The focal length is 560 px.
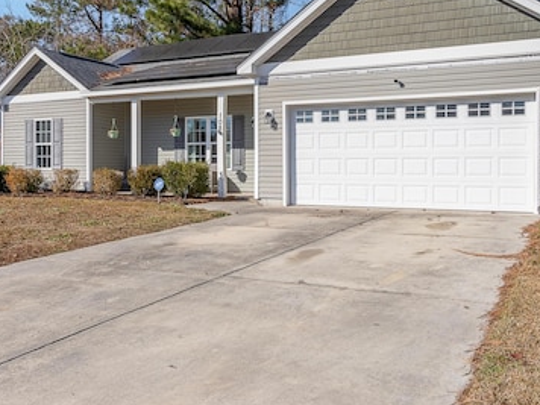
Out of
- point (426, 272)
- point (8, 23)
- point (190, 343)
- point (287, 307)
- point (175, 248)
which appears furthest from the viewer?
point (8, 23)

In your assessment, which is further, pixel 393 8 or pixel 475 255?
pixel 393 8

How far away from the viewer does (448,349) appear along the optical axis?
3979 mm

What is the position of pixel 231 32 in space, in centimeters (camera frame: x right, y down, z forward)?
(-166, -733, 2364)

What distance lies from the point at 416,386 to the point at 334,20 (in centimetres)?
986

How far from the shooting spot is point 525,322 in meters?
4.33

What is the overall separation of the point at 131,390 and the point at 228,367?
648mm

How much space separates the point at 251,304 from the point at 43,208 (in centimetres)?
933

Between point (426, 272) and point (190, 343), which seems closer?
point (190, 343)

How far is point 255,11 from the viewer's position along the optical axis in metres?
25.0

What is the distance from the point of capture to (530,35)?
10.1 m

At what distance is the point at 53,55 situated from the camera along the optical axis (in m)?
17.5

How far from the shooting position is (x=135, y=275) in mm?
6467

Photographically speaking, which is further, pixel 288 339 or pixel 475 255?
pixel 475 255

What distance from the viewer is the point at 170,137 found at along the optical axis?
1736 cm

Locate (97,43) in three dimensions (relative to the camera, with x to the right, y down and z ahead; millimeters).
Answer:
(-9139, -8476, 29320)

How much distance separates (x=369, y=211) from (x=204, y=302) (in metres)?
6.68

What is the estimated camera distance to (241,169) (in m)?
16.0

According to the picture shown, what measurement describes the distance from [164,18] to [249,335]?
2071cm

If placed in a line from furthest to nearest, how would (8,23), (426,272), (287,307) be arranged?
(8,23), (426,272), (287,307)

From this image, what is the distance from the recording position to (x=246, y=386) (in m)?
3.53

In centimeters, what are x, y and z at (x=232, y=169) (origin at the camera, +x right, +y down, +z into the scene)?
(-107, -98, 1608)

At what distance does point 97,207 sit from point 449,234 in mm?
8209
